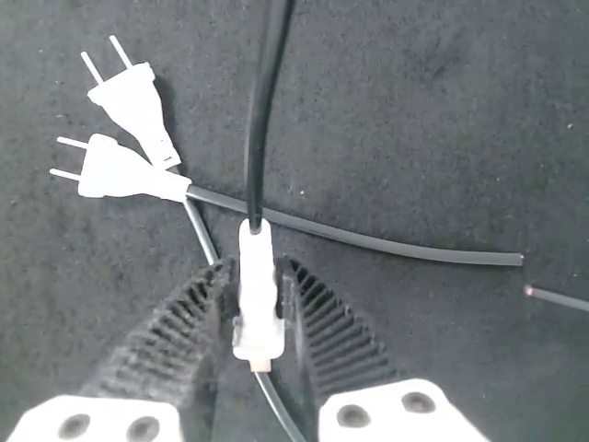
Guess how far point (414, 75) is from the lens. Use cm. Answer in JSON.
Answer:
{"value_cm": 16.6}
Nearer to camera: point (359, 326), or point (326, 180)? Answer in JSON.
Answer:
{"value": "point (359, 326)"}
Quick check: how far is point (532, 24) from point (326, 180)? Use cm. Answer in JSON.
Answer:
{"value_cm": 10.1}
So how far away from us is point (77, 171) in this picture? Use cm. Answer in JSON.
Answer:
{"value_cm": 17.2}
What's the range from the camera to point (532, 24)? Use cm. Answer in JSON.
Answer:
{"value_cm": 16.4}
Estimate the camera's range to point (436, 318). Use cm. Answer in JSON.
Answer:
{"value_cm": 16.5}
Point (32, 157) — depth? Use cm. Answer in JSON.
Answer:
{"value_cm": 17.2}
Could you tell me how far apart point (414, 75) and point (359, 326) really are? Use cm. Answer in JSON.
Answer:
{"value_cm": 11.1}
